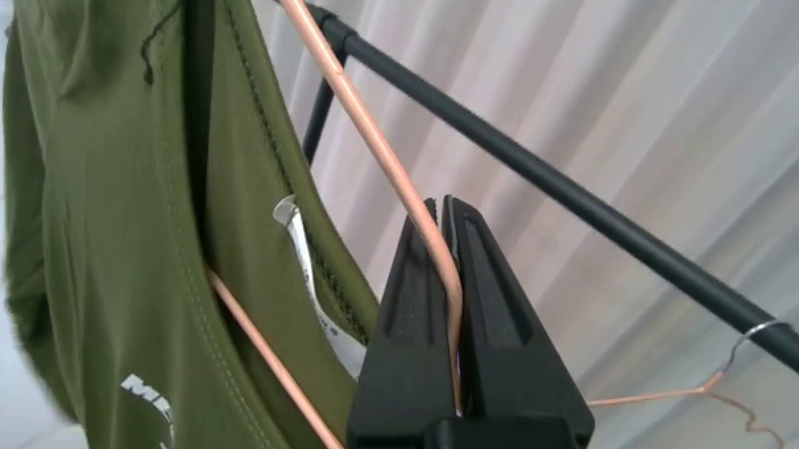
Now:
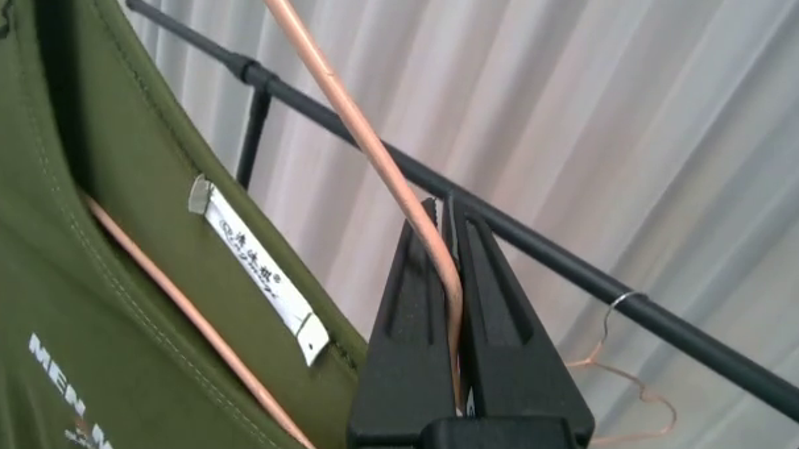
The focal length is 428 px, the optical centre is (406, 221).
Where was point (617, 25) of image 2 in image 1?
out of view
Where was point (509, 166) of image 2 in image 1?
[588, 141]
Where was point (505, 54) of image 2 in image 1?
[599, 13]
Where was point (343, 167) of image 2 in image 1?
[407, 125]
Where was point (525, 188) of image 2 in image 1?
[604, 167]
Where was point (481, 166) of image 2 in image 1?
[557, 141]
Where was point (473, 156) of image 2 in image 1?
[549, 126]
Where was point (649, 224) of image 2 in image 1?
[748, 218]
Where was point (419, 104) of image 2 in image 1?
[493, 66]
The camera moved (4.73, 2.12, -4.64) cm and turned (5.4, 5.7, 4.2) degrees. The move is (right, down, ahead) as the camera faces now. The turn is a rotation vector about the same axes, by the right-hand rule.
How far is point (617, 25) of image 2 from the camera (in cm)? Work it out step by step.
In image 1: out of view, so can't triangulate
Depth by eye ≈ 87.6 cm
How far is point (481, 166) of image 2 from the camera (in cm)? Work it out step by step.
In image 1: (557, 141)
Lens distortion: small
Without the rotation = (557, 141) rotated by (-5.4, -5.7, -4.2) degrees = (504, 175)
Parallax in x = 504 - 481 = 23 px
Pixels from centre = 504 - 406 = 98 px
Depth = (focal length * move right - pixels from centre * move ahead) / parallax = (428 * 4.73 - 98 * (-4.64)) / 23 = (2024.44 - (-454.72)) / 23 = 2479.16 / 23 = 107.8 cm
